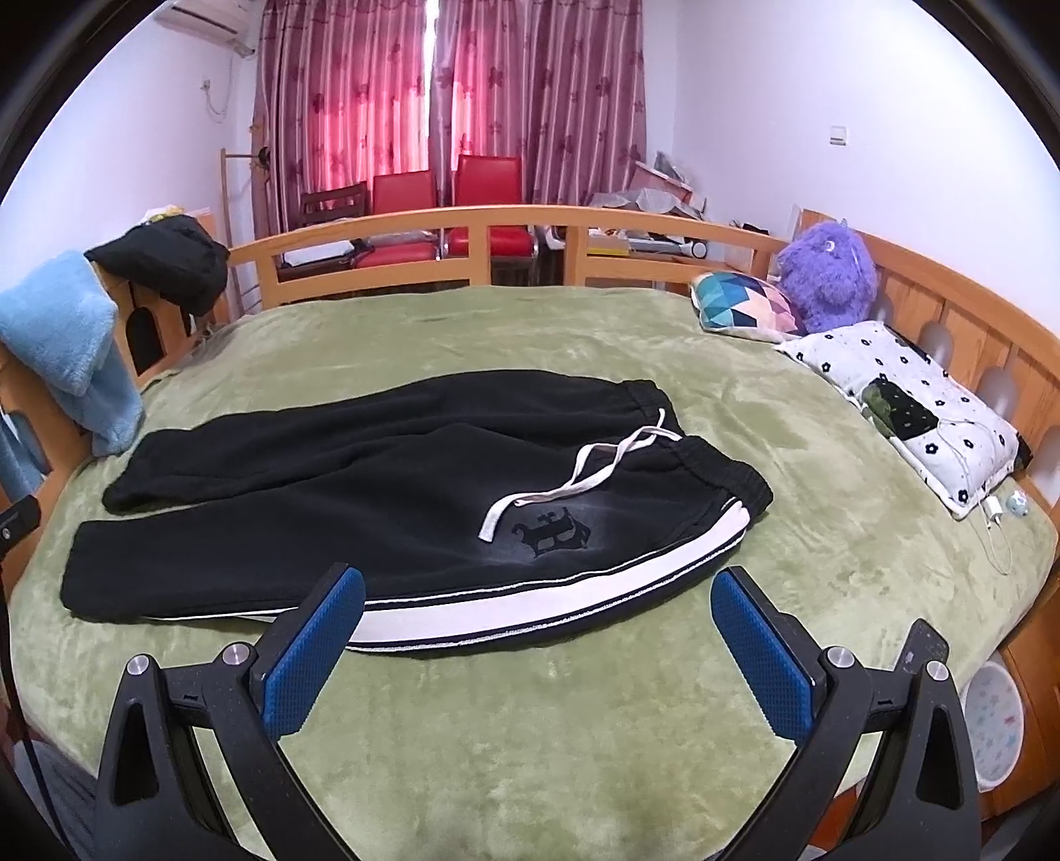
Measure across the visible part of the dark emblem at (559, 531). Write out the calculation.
True size: about 6.5 cm
Edges: (523, 542), (583, 524)
Size in the image = sqrt((583 - 523)^2 + (542 - 524)^2) = 63 px
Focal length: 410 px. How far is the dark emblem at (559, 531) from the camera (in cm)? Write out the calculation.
Distance from the camera = focal length * true size / size in the image = 410 * 6.5 / 63 = 42.3 cm
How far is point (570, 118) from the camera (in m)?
1.819
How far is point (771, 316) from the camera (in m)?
0.944
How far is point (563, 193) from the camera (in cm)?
212.0
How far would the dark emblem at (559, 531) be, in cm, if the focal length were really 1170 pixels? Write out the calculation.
Distance from the camera = focal length * true size / size in the image = 1170 * 6.5 / 63 = 120.7 cm
